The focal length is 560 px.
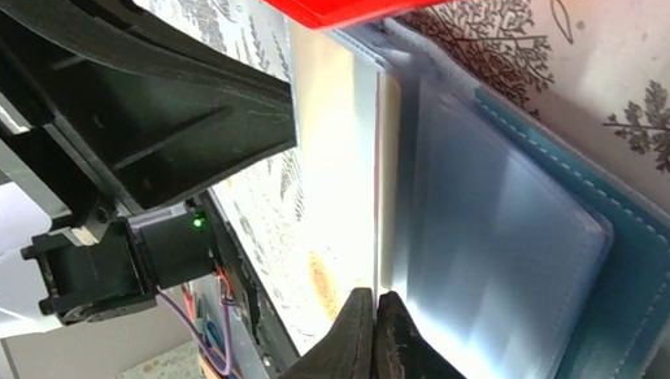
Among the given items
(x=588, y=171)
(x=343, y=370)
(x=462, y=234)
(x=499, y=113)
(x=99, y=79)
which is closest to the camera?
(x=343, y=370)

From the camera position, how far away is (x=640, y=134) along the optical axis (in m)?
0.10

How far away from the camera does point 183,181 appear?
0.23 meters

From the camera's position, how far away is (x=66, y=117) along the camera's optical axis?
0.650ft

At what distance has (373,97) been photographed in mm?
154

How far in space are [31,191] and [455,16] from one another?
0.517ft

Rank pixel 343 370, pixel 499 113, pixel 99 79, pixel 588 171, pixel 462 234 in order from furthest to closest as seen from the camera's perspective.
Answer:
pixel 99 79 > pixel 462 234 > pixel 499 113 > pixel 588 171 > pixel 343 370

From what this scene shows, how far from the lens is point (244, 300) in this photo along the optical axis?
47.6cm

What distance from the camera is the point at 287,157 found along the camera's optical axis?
0.959 feet

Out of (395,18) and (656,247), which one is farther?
(395,18)

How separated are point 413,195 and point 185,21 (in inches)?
12.22

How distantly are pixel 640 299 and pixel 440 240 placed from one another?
63 mm

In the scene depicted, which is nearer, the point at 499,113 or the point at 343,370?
the point at 343,370

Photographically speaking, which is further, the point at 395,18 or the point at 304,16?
the point at 395,18

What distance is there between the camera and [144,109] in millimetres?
211

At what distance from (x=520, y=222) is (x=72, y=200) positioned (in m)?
0.16

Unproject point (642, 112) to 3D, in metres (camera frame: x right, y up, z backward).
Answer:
(0.055, 0.014, -0.097)

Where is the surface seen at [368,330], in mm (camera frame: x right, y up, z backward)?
(6, -27, -106)

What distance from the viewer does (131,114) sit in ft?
0.70

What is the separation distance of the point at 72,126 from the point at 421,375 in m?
0.16

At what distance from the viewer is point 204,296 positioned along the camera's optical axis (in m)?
0.71

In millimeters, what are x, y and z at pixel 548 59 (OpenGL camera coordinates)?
(44, 27, -114)

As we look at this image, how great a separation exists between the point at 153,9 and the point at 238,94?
35.3cm
